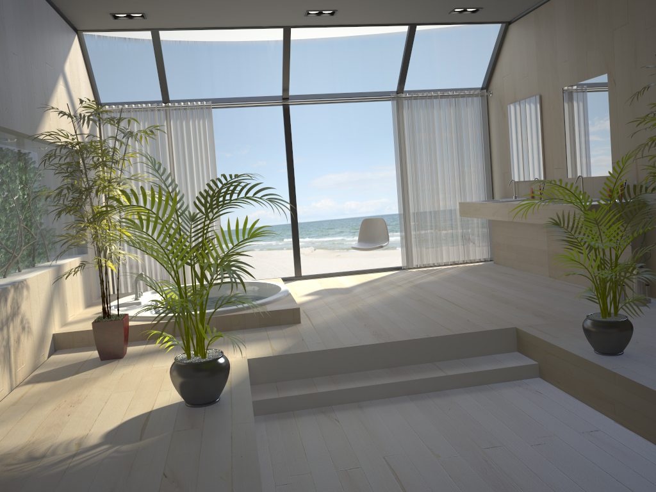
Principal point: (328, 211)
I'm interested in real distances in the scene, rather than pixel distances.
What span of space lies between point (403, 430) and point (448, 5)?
4168mm

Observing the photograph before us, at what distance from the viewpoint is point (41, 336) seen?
3.89 metres

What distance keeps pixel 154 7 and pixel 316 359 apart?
11.2ft

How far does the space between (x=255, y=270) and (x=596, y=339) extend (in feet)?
46.5

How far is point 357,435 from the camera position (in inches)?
117

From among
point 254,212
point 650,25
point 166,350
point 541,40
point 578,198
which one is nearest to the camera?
point 578,198

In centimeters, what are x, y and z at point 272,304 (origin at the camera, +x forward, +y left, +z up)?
(464, 45, -76)

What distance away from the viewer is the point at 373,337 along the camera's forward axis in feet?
12.7

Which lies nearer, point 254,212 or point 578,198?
point 578,198

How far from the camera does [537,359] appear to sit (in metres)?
3.64

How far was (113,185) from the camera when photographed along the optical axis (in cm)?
374

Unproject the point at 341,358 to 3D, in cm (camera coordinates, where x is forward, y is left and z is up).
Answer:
(369, -9, -95)

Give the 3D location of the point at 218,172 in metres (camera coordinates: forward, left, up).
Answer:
(16.47, 3.17, 1.16)

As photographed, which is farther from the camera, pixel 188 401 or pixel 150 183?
pixel 150 183

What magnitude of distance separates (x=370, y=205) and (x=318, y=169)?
190cm

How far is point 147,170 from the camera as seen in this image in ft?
20.4

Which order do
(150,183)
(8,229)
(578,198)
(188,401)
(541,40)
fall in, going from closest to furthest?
(188,401)
(578,198)
(8,229)
(541,40)
(150,183)

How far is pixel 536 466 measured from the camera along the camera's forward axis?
2.53 m

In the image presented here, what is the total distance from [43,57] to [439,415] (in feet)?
12.7

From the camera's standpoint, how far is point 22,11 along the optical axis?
4022 millimetres

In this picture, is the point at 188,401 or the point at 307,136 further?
the point at 307,136

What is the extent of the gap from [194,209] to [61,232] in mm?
1791

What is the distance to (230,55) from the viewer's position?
649 inches
